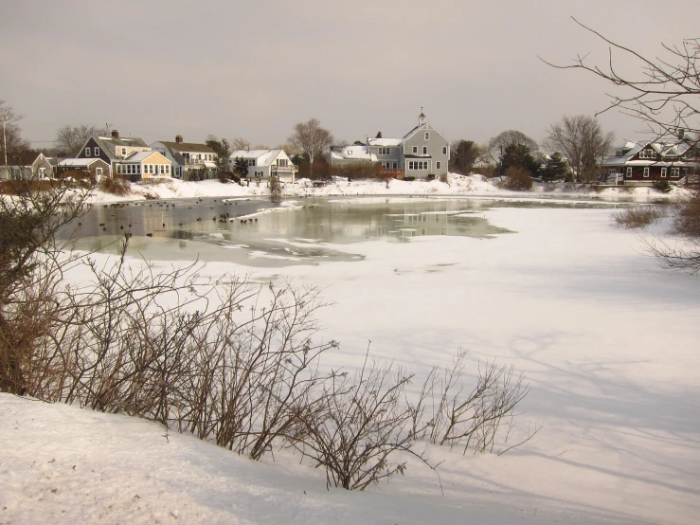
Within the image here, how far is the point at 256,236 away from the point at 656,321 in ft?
54.5

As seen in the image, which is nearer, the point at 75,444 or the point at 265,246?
the point at 75,444

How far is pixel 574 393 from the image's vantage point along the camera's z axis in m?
6.77

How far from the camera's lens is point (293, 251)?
725 inches

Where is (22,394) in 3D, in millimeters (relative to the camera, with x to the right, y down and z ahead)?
(-2607, 1051, 4141)

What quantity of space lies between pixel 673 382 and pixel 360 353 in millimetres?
4381

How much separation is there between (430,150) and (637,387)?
7309 cm

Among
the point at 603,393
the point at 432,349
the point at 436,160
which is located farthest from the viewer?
the point at 436,160

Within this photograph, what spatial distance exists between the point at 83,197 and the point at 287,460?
135 inches

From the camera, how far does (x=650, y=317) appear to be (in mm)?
10094

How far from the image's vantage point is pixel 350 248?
19094 mm

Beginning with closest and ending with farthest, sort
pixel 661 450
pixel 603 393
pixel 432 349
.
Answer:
pixel 661 450 < pixel 603 393 < pixel 432 349

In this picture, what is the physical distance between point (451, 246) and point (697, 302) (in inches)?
364

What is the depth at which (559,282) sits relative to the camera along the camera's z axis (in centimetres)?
1341

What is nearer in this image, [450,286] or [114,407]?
[114,407]

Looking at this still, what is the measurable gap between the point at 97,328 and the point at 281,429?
1.89 m

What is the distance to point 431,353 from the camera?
8.29 metres

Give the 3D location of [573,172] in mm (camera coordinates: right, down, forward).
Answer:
(33978, -13605, 79125)

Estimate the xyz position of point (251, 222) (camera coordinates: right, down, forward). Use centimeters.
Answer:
(-560, -229, 2959)

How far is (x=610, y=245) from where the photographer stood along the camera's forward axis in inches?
780

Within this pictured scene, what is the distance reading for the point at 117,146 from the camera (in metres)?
73.2

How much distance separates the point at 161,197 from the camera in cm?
5766

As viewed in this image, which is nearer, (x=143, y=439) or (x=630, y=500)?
(x=143, y=439)
